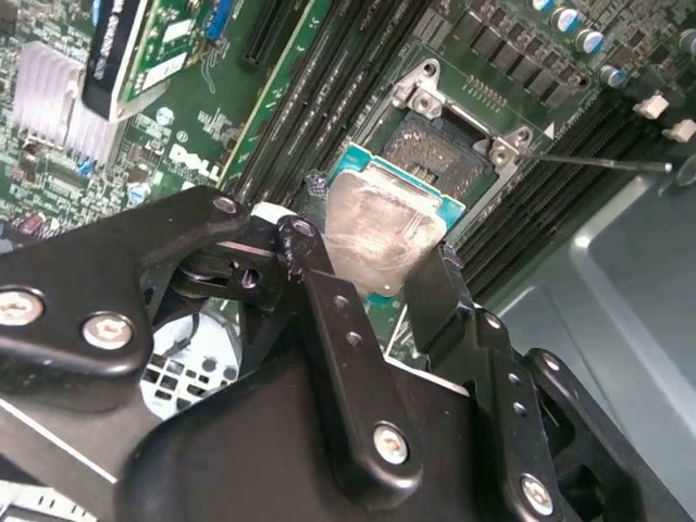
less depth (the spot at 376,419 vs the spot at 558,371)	The spot at 376,419
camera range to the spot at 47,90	19 centimeters
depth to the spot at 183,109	20 centimeters
